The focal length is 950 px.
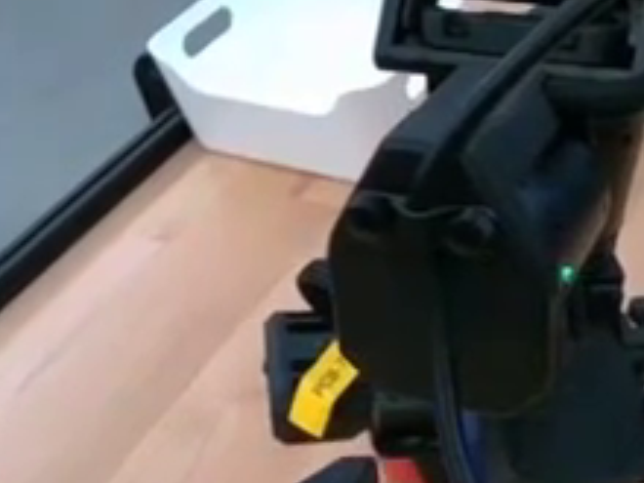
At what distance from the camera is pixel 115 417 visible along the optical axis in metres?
0.558

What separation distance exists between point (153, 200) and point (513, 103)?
514mm

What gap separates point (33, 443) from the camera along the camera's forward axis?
1.827 ft

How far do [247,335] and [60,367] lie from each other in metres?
0.111

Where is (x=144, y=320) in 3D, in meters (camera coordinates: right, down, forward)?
(-0.105, 0.050, 0.618)

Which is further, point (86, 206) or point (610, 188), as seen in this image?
point (86, 206)

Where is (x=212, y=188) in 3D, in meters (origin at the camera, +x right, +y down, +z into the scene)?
(-0.073, -0.036, 0.714)

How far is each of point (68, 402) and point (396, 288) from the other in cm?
39.3

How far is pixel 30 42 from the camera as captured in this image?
116.29 inches

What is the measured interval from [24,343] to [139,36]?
2.339 metres

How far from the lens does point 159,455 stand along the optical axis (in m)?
0.528

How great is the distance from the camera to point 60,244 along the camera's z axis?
2.256ft

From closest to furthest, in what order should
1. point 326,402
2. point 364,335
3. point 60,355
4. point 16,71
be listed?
point 364,335
point 326,402
point 60,355
point 16,71

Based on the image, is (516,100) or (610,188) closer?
(516,100)

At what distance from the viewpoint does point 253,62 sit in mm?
781

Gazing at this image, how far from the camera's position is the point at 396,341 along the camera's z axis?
23.4cm

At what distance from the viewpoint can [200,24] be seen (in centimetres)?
75.2

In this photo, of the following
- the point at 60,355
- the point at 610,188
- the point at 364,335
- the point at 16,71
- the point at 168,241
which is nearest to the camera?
the point at 364,335

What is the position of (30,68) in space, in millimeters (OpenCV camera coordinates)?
(-751, -450, 2827)

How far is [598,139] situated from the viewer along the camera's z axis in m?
0.248

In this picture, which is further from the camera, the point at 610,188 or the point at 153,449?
the point at 153,449

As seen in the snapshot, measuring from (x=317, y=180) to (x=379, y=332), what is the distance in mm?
462

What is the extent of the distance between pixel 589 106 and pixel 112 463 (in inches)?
14.87
